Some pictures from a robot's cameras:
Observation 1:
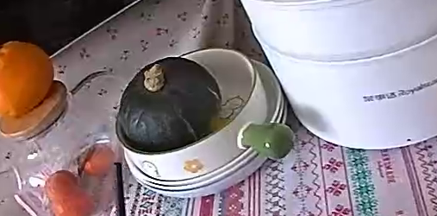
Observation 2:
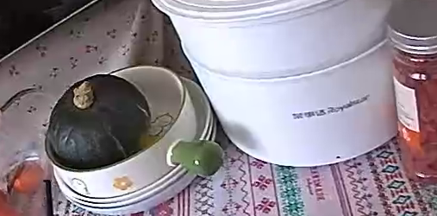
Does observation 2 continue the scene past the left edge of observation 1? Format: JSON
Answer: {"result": "no"}
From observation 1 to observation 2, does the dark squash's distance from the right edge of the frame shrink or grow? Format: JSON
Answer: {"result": "grow"}
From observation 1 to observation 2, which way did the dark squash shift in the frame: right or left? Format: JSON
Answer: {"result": "left"}
